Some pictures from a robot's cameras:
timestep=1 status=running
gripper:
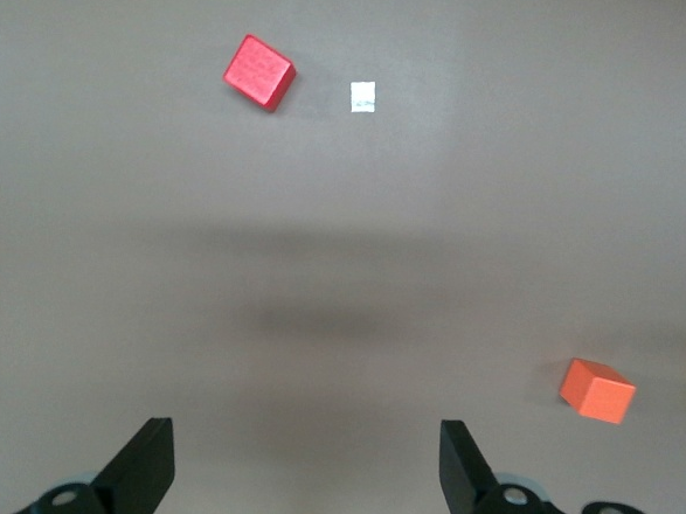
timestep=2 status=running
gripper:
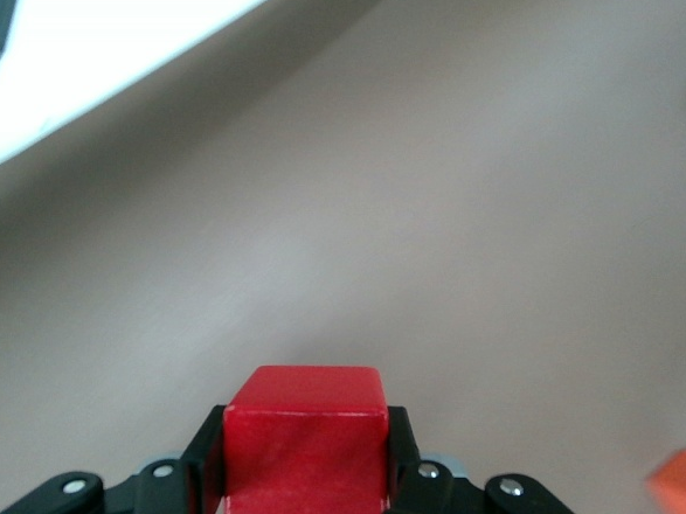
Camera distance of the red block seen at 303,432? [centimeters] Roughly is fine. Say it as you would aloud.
thirteen centimetres
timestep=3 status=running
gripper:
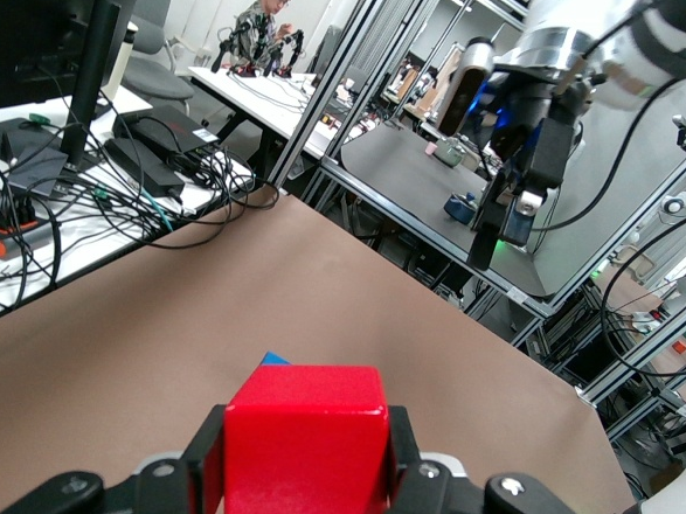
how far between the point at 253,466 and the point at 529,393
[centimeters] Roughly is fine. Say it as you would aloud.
one hundred twenty-nine centimetres
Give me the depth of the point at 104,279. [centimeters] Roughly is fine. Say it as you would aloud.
seventy-two centimetres
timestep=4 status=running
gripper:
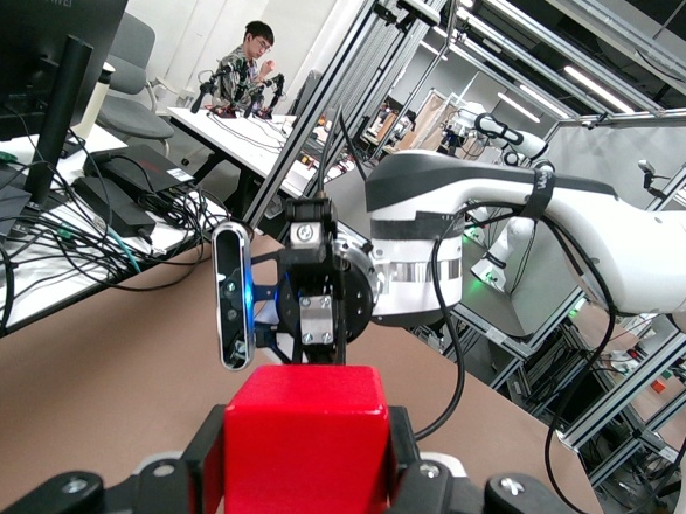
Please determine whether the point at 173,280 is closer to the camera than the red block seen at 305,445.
no
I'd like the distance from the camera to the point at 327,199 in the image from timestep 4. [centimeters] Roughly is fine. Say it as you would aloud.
thirty-five centimetres
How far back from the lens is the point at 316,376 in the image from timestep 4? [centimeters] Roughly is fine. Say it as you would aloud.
seventeen centimetres
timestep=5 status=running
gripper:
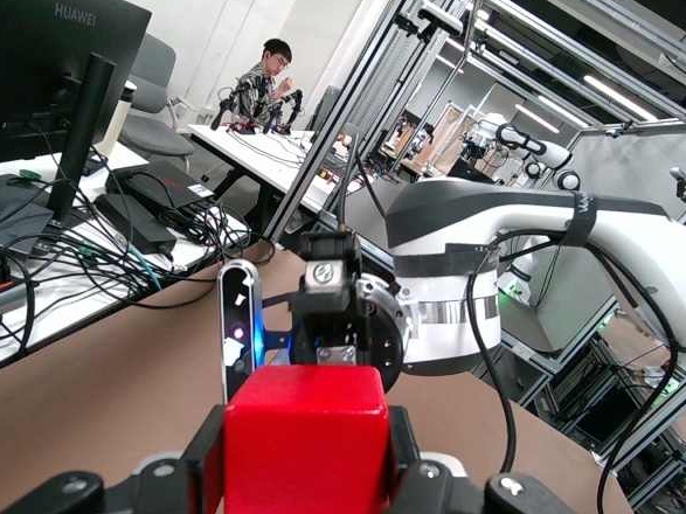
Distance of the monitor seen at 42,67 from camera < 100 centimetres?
yes
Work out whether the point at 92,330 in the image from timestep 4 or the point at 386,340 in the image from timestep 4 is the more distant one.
the point at 386,340 in the image from timestep 4
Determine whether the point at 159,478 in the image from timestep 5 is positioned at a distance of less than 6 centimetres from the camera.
no
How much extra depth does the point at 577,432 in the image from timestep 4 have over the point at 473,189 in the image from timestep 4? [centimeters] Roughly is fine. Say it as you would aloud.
one hundred one centimetres
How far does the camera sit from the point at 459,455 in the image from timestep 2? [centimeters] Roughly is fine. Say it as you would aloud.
thirty-seven centimetres
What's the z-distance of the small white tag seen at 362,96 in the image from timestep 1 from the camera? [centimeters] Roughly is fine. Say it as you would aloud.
forty-seven centimetres
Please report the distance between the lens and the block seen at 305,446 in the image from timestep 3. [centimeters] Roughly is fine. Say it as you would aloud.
thirteen centimetres
